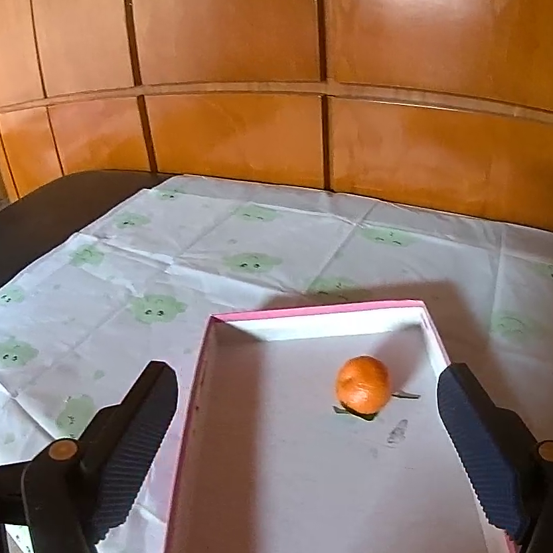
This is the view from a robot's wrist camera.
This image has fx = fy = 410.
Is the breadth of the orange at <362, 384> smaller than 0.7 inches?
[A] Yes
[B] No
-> [B] No
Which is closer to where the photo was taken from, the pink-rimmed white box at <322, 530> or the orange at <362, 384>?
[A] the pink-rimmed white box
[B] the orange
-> [A] the pink-rimmed white box
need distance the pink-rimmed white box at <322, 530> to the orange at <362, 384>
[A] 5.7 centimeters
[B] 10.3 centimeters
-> [B] 10.3 centimeters
